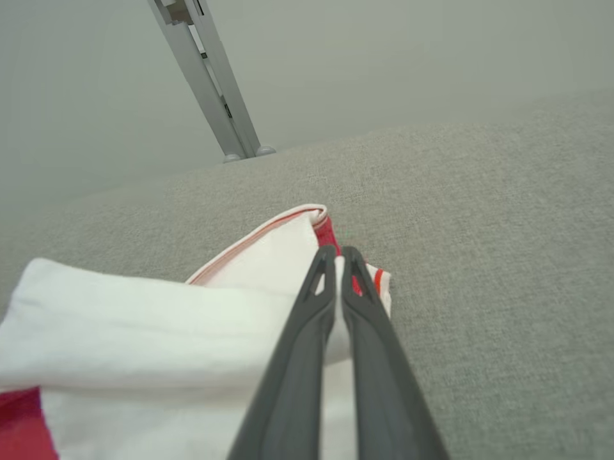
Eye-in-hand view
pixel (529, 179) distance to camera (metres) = 0.20
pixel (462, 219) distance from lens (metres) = 0.19
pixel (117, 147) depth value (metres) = 0.62
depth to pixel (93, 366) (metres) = 0.11
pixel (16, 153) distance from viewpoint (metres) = 0.62
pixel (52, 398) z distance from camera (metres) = 0.12
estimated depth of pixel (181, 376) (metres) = 0.10
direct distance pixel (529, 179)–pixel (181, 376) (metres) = 0.23
